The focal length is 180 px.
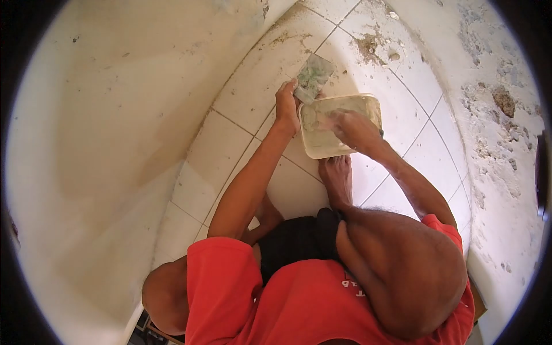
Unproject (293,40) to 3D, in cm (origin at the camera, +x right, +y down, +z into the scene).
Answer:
(3.8, -35.6, 36.8)

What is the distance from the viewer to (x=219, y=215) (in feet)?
0.926

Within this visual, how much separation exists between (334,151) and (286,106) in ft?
0.550

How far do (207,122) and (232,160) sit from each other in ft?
0.453

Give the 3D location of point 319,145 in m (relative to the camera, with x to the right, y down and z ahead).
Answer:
(0.109, -0.081, 0.465)

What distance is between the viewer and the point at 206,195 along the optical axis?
573 mm

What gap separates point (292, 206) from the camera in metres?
0.556

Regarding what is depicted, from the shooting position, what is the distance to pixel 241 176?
30.3 centimetres

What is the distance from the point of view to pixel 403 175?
26.6 centimetres

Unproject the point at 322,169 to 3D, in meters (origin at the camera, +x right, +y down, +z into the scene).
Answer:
(0.119, -0.016, 0.474)

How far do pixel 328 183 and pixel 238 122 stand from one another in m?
0.299

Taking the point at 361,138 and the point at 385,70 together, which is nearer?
the point at 361,138

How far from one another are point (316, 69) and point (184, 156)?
1.524 feet

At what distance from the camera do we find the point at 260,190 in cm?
31.7

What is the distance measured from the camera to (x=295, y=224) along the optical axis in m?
0.469

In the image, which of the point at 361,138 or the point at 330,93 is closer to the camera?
the point at 361,138

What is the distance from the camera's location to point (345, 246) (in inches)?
10.76

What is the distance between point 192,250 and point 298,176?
14.30 inches

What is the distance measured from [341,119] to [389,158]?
119 mm

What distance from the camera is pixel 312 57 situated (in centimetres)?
32.0
